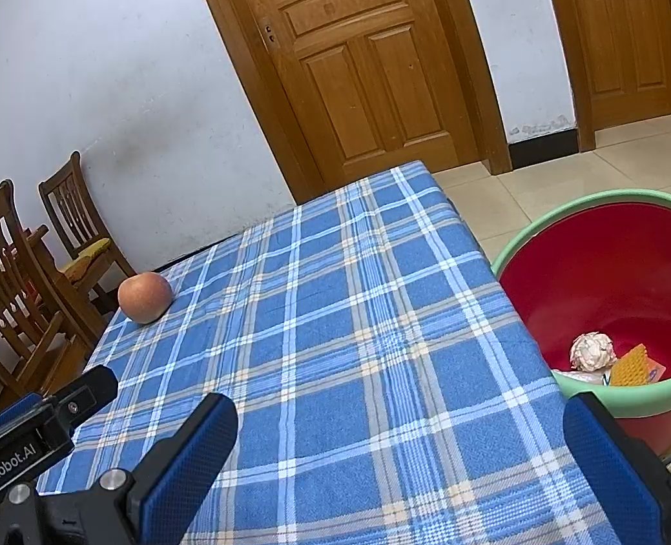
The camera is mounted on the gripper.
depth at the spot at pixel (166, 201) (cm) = 181
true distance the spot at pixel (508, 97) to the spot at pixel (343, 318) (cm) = 151
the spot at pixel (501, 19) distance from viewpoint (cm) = 124
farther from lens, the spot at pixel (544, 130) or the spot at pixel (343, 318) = spot at pixel (544, 130)
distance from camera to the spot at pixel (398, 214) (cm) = 44
